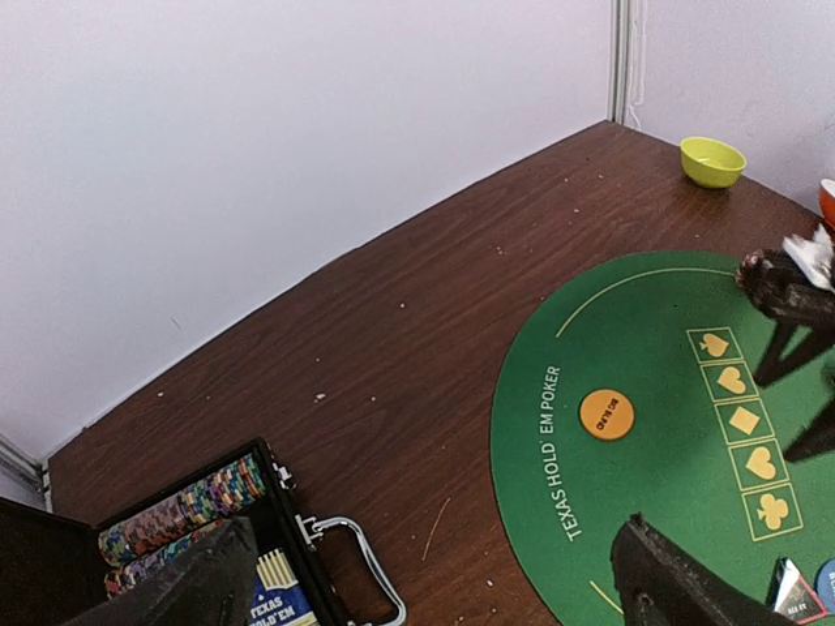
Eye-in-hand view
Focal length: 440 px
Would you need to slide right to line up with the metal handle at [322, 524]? No.
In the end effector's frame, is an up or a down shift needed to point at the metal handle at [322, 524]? Shift down.
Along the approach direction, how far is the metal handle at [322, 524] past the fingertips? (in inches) 6.0 inches ahead.
